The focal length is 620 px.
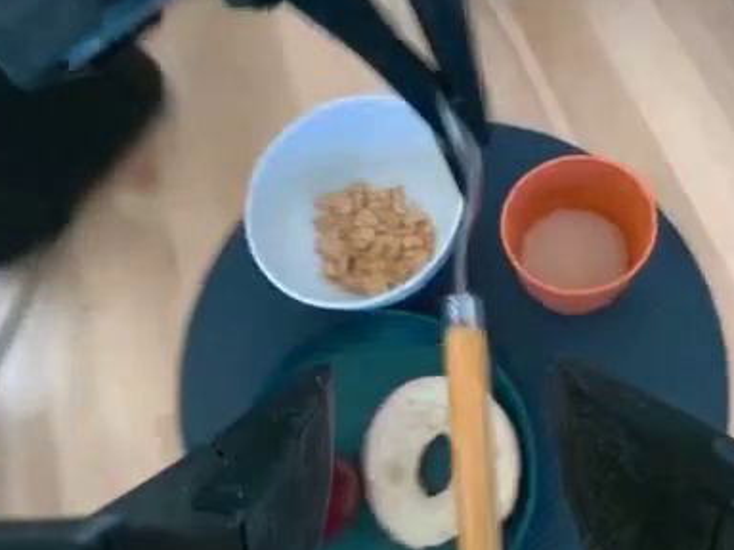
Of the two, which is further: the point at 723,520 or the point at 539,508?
the point at 539,508

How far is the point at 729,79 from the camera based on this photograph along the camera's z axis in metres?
0.435

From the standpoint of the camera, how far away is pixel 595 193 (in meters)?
0.370

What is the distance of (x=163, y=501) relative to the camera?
61 millimetres

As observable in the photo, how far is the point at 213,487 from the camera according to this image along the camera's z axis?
63mm

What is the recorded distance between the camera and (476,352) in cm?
15.2

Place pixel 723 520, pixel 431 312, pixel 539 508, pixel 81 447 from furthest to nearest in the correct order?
pixel 81 447 → pixel 431 312 → pixel 539 508 → pixel 723 520

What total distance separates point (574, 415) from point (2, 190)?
1.788ft

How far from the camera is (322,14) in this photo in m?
0.159

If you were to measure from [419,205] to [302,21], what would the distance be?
0.229 m

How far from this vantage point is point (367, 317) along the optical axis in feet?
1.412

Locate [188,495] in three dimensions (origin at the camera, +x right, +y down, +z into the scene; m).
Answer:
(-0.018, 0.022, 0.062)

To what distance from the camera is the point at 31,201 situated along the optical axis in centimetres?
53.9

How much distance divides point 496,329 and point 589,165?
0.444 feet

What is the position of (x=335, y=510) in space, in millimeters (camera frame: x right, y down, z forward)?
(-18, 137, 357)

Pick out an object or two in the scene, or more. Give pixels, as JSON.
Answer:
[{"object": "small orange cup", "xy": [515, 235]}]

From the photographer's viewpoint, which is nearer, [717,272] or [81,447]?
[717,272]

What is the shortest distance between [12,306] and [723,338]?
58.4 cm
